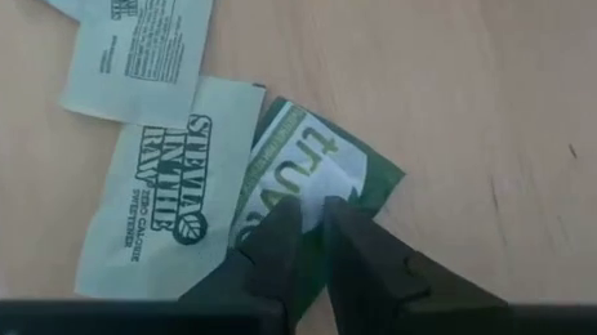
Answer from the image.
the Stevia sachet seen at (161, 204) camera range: 10.0 cm
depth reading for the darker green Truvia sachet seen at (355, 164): 10.4 cm
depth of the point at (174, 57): 10.6 cm
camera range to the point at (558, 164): 11.0 cm
